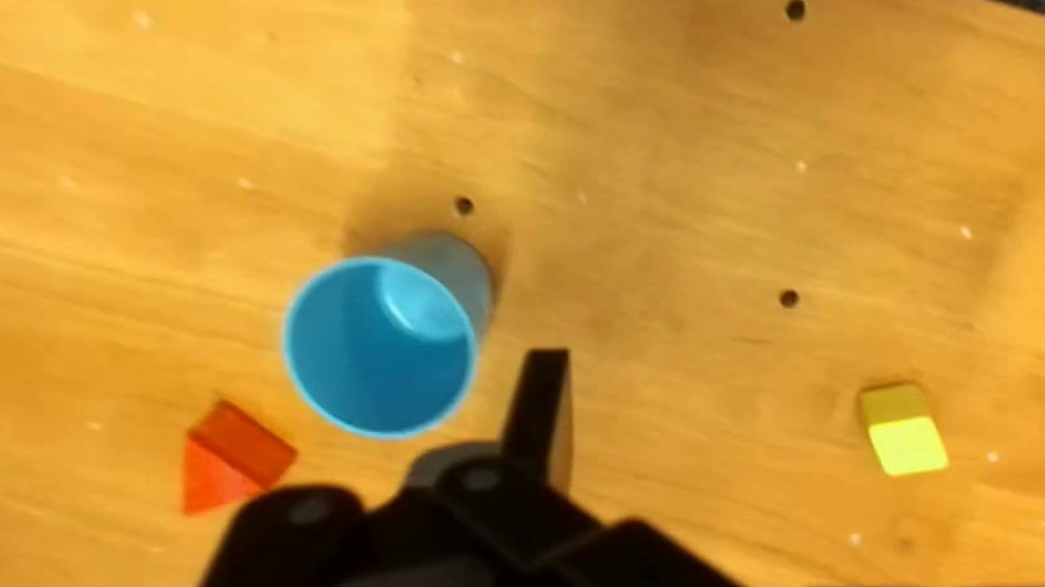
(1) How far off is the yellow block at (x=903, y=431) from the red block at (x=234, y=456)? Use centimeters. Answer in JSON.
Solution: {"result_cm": 32}
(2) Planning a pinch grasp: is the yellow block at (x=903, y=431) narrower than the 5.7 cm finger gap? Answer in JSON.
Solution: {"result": true}
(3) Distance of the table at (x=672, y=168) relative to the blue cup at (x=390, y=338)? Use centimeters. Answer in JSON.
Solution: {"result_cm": 16}
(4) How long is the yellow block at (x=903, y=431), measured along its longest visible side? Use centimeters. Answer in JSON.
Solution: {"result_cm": 5}
